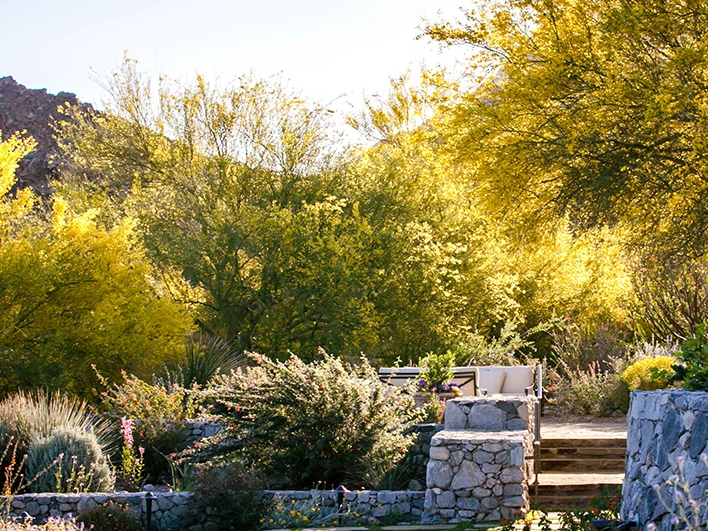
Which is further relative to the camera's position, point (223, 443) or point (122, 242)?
point (122, 242)

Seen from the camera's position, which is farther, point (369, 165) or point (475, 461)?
point (369, 165)

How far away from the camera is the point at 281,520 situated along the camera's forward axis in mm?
9362

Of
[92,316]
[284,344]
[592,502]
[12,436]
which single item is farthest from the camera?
[284,344]

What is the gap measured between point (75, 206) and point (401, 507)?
17.1m

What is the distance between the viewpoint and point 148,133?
78.1 ft

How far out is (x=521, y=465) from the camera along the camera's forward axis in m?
9.20

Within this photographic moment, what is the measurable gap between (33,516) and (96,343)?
5724 mm

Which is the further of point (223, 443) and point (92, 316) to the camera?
point (92, 316)

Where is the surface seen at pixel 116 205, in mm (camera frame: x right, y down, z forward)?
(-5838, -1479, 24260)

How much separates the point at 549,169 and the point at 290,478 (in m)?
4.58

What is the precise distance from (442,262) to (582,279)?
344 cm

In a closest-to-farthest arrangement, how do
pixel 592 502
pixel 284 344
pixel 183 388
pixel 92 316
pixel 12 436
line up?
pixel 592 502 < pixel 12 436 < pixel 183 388 < pixel 92 316 < pixel 284 344

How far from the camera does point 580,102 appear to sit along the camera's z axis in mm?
10989

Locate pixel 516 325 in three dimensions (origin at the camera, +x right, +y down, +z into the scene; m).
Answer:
(3.10, 1.14, 18.49)

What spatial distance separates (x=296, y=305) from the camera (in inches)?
718

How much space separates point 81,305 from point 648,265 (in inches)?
336

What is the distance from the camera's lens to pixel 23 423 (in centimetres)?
1094

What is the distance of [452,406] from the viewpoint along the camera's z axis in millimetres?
10465

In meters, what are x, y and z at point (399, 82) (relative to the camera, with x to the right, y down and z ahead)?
(1.25, -5.03, 26.73)

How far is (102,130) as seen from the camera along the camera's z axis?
82.9ft

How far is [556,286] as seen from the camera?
19984 mm

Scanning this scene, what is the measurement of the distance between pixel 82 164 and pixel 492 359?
42.6ft
